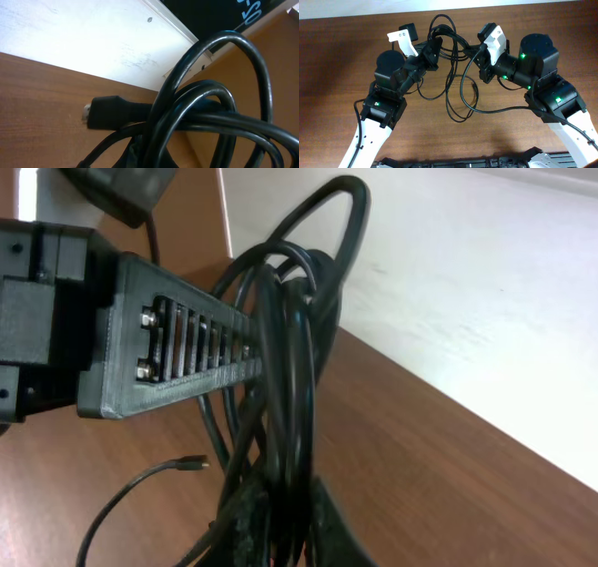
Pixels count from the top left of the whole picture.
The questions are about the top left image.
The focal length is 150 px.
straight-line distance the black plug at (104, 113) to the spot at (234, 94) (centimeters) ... 90.2
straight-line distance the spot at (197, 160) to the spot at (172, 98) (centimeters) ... 93.0
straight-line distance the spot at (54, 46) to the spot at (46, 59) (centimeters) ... 6.6
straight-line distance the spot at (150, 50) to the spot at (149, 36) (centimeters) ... 7.8
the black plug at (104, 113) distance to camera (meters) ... 0.100
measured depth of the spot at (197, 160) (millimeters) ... 864
